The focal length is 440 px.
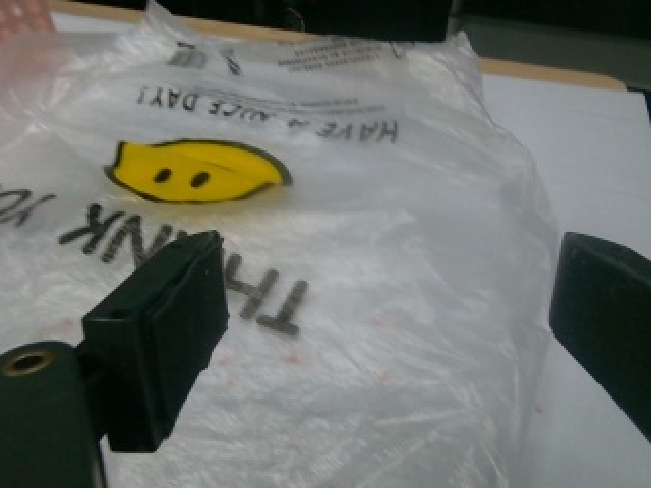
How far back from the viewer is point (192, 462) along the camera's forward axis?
147 millimetres

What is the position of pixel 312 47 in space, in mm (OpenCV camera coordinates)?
(-9, -138, 312)

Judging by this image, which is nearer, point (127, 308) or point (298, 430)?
point (127, 308)

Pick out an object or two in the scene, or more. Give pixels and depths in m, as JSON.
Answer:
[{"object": "yellow smiley", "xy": [192, 169], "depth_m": 0.264}]

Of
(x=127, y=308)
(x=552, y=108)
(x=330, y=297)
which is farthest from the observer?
(x=552, y=108)

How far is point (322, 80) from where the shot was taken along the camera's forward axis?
0.31m

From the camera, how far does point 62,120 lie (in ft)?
1.08

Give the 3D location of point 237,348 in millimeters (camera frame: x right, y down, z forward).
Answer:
(-35, 42, 180)

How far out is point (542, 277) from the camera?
0.611 ft

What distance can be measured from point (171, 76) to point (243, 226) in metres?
0.21

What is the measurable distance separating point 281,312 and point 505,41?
165.4cm

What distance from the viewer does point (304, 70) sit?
320 mm

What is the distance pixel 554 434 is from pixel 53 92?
1.357 ft

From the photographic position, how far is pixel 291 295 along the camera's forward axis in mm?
198

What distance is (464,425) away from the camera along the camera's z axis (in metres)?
0.15

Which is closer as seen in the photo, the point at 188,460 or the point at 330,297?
the point at 188,460

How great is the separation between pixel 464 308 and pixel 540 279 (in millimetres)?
37

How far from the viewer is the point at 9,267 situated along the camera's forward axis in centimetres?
22.0
